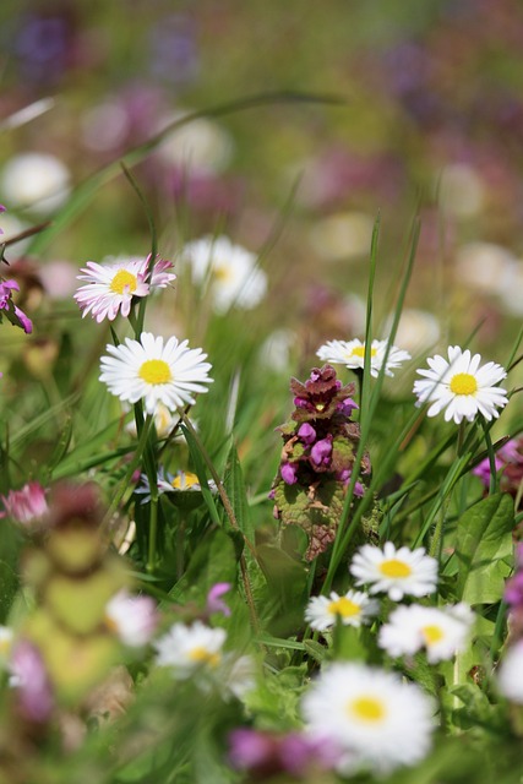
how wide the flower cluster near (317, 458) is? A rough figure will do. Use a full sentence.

The real width of the flower cluster near (317, 458) is roughly 0.02 metres.

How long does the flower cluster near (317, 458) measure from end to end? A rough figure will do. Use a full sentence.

A ruler laid along the flower cluster near (317, 458) would read about 0.04 metres.

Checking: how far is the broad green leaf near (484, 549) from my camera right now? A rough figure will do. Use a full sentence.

The broad green leaf near (484, 549) appears at a camera distance of 0.32 metres.

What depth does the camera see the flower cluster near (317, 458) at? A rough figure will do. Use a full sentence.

From the lens, the flower cluster near (317, 458) is about 0.31 metres away.

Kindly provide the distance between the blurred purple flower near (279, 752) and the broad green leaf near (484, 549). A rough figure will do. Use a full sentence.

The Euclidean distance from the blurred purple flower near (279, 752) to the broad green leaf near (484, 549) measures 0.10 metres.

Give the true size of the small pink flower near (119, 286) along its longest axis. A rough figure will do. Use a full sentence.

The real-world length of the small pink flower near (119, 286) comes to approximately 0.02 metres.

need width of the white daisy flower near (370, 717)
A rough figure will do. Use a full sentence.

The true width of the white daisy flower near (370, 717) is 0.02 metres.

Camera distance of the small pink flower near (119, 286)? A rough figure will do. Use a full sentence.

The photo places the small pink flower near (119, 286) at a depth of 0.32 metres.

